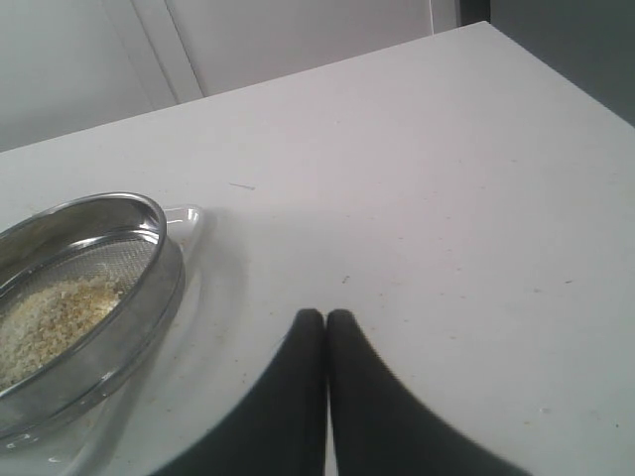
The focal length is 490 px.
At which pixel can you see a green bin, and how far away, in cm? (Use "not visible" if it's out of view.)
not visible
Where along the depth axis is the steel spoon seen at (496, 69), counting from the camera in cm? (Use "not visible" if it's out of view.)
not visible
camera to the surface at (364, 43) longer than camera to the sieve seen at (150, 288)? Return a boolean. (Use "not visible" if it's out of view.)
True
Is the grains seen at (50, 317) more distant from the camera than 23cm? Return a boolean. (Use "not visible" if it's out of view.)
True
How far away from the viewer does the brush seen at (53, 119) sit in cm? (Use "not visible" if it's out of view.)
not visible
